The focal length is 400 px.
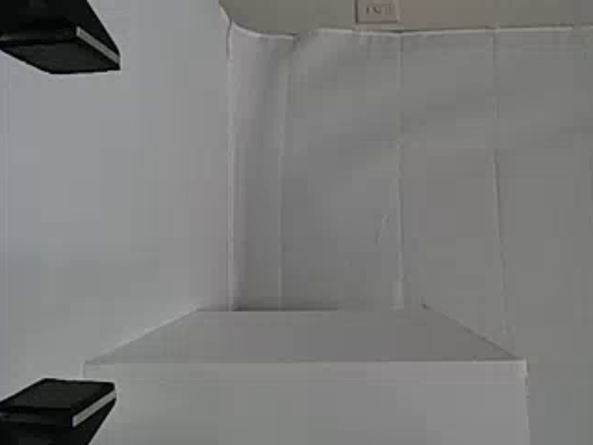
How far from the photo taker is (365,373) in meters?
0.355

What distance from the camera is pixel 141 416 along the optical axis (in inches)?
14.51

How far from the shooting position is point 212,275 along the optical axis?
0.786 meters

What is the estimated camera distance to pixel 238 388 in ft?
1.194

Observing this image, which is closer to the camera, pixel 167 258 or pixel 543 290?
pixel 167 258

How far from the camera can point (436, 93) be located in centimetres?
98.5

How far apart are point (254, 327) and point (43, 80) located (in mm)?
355

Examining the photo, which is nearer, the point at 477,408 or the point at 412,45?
the point at 477,408

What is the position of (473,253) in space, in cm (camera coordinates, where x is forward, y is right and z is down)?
(93.6, 42.4, 7.3)

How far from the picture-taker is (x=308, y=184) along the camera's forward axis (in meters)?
0.982

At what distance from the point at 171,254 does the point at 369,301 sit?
51.8 cm

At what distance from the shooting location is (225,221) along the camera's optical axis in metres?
0.909

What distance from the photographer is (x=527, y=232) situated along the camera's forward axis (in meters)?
0.931

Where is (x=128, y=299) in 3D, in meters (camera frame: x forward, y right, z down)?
(0.467, -0.192, 0.089)

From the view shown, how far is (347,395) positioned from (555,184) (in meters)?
0.862

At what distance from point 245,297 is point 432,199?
510 mm

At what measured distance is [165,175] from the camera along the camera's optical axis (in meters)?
0.593

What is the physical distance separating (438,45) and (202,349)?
938 millimetres

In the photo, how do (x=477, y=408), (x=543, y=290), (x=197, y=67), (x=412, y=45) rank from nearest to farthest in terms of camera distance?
(x=477, y=408)
(x=197, y=67)
(x=543, y=290)
(x=412, y=45)

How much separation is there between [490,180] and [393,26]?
0.505 m

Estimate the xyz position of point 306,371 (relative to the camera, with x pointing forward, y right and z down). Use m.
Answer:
(0.360, 0.010, 0.135)

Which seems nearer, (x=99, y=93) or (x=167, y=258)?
(x=99, y=93)

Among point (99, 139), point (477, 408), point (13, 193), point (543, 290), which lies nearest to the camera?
point (13, 193)
